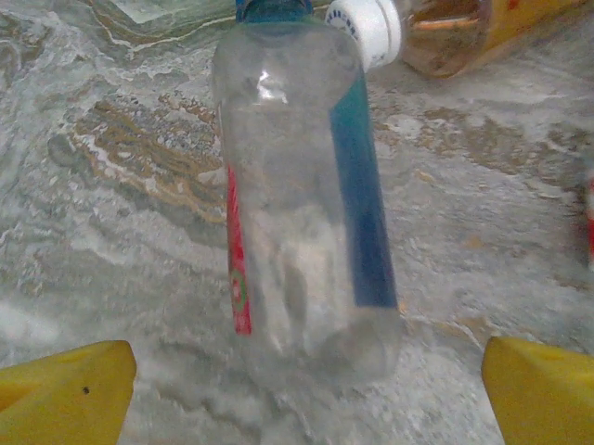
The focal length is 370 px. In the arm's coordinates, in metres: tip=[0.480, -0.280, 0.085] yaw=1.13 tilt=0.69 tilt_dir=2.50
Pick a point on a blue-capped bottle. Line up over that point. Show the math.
Blue-capped bottle: pixel (316, 314)
Going straight down, the gripper lands at: (299, 354)
Gap right in the picture: about 0.004 m
Gap up in the picture: about 0.012 m
Picture right, in the arm's axes = (cos(yaw), sin(yaw)) = (cos(1.13), sin(1.13)) = (0.427, 0.904)
Picture up, in the arm's axes = (-sin(yaw), cos(yaw)) = (-0.904, 0.427)
Move = gap right * picture right + gap up * picture up = 0.004 * (0.427, 0.904) + 0.012 * (-0.904, 0.427) = (-0.009, 0.009) m
New position = tip + move = (0.480, -0.280) + (-0.009, 0.009) = (0.471, -0.271) m
Length of the move = sqrt((-0.009)^2 + 0.009^2) = 0.013 m
Lined up before moving (within 0.02 m)? 0.013 < 0.02, so yes
